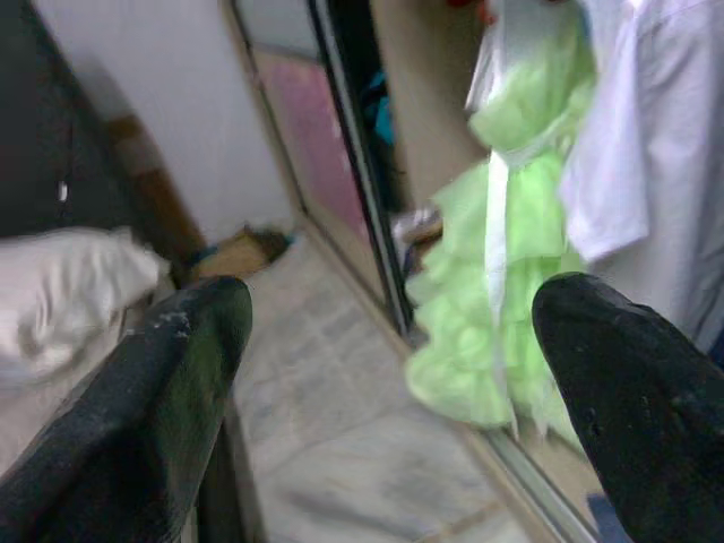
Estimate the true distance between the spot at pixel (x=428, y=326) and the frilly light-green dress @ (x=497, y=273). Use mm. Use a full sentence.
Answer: The actual distance between the spot at pixel (x=428, y=326) and the frilly light-green dress @ (x=497, y=273) is close to 152 millimeters.
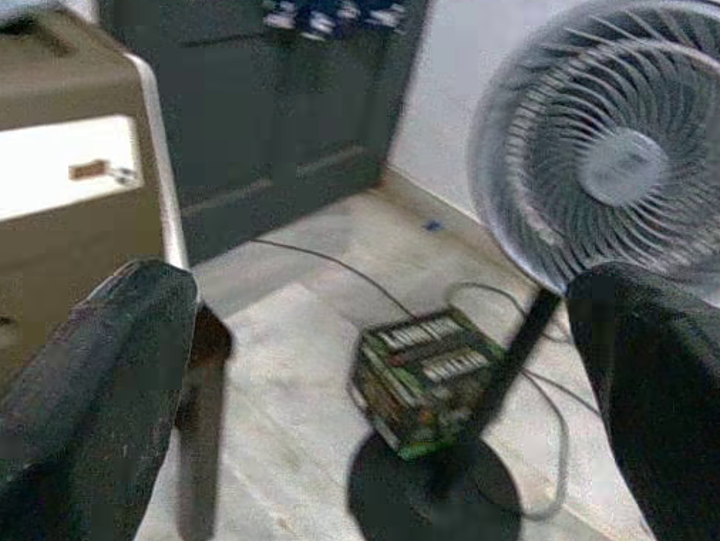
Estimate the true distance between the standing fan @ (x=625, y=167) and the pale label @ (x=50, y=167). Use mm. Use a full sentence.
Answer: The actual distance between the standing fan @ (x=625, y=167) and the pale label @ (x=50, y=167) is close to 419 millimeters.
